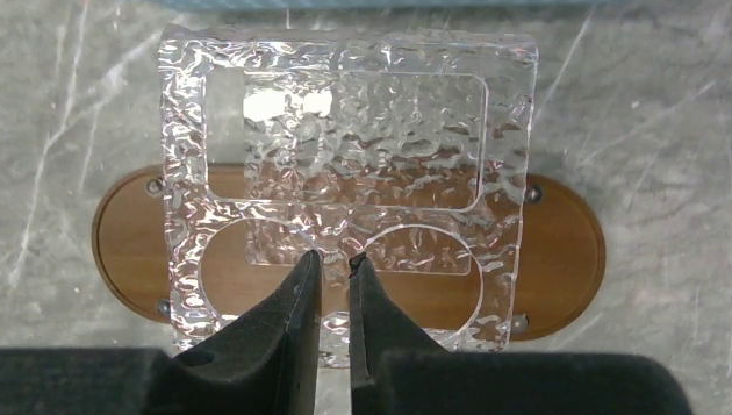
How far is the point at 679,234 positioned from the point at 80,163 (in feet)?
1.270

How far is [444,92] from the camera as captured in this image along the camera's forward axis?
0.447 feet

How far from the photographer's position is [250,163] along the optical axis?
14.1cm

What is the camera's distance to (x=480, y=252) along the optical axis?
147 millimetres

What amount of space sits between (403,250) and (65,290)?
0.982ft

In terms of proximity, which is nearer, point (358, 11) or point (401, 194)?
point (401, 194)

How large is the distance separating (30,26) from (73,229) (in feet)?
0.440

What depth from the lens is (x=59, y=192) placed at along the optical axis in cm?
33.3

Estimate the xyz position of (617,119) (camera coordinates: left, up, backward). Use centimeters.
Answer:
(-15.2, 5.3, -30.6)

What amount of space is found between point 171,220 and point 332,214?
47mm

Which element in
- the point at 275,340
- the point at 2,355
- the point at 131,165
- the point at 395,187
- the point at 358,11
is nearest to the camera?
the point at 2,355

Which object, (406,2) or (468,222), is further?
(406,2)

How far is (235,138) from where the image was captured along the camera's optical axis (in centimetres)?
13.9

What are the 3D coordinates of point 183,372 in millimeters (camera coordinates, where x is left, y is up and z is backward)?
(15, -13, -41)

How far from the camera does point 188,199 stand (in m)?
0.144

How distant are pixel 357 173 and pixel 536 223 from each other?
0.596 ft

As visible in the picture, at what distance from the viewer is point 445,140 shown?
13.9 cm

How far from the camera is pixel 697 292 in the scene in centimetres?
32.1

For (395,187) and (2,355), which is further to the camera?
(395,187)

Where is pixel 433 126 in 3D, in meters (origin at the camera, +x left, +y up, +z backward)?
(-0.019, 0.022, -0.138)

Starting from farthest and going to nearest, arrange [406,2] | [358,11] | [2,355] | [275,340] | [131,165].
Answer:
[131,165], [358,11], [406,2], [275,340], [2,355]

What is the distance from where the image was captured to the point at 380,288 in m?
0.113

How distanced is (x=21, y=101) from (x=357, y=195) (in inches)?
11.63
